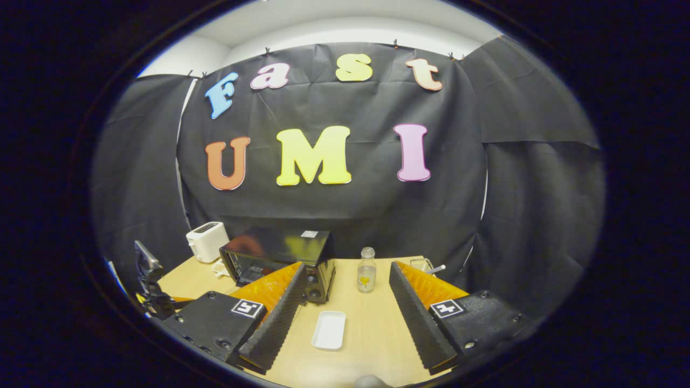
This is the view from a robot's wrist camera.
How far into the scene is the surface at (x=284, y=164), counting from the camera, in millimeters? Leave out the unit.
749

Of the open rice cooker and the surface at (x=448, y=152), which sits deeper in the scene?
No open rice cooker visible

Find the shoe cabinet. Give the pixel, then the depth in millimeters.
Not found

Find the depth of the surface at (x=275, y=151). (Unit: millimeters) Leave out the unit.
733

